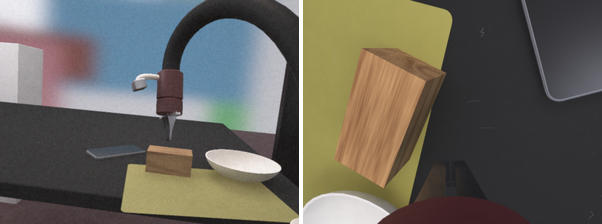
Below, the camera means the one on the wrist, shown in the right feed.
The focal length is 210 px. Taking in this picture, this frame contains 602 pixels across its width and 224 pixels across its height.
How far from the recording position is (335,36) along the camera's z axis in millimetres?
199

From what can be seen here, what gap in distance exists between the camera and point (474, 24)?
164 mm

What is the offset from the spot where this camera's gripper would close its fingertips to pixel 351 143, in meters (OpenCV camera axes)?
(-0.081, -0.009, 0.026)

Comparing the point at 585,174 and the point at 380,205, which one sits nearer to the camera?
the point at 585,174

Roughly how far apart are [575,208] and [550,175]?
1.56 inches

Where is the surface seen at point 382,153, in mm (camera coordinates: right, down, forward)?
(-56, 33, 163)

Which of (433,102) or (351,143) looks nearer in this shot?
(351,143)

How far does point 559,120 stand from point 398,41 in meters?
0.153

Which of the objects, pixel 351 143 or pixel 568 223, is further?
pixel 568 223

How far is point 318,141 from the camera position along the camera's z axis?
0.244 m

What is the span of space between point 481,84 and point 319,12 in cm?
16.9

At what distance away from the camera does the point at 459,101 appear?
0.186 meters

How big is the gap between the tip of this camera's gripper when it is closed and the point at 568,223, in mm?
139

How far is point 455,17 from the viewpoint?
16.6cm

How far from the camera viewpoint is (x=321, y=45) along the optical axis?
0.205 metres

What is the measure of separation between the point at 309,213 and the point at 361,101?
0.177 meters

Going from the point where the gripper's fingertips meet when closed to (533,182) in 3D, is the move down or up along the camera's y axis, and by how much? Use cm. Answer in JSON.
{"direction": "down", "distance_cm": 3.0}

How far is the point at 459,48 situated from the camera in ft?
0.566

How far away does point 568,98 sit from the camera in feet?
0.507

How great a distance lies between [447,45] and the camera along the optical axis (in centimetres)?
17.4

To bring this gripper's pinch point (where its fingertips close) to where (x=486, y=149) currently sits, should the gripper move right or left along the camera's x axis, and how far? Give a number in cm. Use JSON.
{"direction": "right", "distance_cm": 3.3}

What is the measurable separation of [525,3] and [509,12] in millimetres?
14

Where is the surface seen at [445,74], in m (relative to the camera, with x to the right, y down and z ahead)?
(-0.006, -0.033, 0.181)

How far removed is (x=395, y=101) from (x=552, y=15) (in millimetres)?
124

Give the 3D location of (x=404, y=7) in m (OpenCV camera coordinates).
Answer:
(-0.040, -0.088, 0.174)
